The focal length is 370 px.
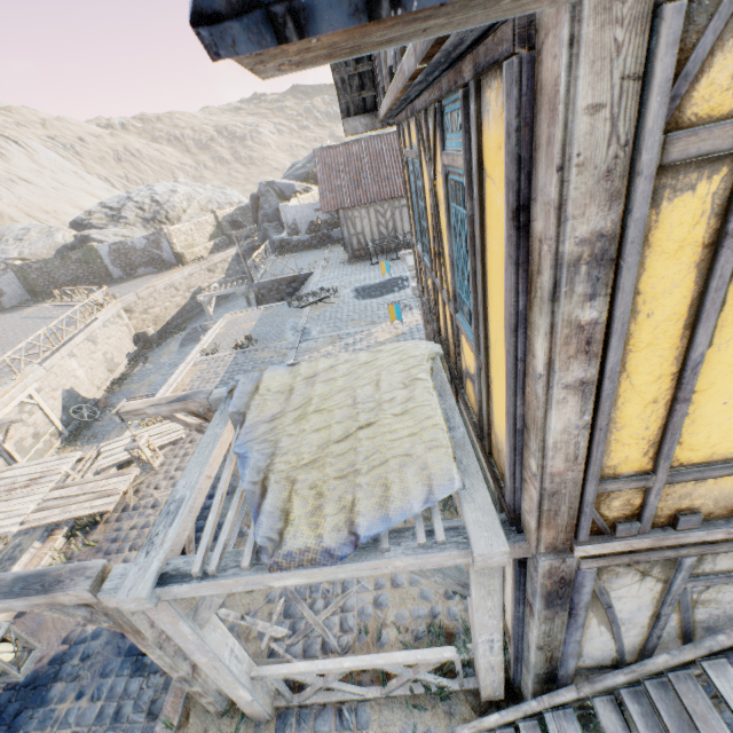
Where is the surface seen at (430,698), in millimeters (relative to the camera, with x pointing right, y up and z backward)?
(749, -3909, -4320)

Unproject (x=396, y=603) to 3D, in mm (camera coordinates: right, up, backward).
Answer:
(437, -3406, -5277)

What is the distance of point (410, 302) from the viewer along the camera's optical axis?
14.7 m

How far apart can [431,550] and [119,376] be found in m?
24.4

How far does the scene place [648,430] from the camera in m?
2.01

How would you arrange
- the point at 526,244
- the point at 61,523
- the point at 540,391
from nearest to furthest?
the point at 526,244 < the point at 540,391 < the point at 61,523

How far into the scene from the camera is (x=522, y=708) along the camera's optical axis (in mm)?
3668

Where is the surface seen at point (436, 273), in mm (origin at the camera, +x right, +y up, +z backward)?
(885, 1173, -4605)

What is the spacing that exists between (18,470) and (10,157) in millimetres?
93075

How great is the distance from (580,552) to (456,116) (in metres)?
3.05

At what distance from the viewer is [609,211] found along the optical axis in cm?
143

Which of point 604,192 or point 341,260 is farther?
point 341,260

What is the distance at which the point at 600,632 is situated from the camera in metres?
3.12

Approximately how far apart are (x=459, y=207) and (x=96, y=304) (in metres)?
29.9

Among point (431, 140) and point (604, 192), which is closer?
point (604, 192)

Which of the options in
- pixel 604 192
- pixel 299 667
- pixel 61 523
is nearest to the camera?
pixel 604 192

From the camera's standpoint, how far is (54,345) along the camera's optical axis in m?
18.2

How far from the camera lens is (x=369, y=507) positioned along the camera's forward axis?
3.01m

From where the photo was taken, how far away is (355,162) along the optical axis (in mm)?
20875

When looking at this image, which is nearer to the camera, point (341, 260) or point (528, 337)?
point (528, 337)

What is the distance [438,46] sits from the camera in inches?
59.4

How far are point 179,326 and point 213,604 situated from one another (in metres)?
28.1

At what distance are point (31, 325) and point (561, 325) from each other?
105 feet
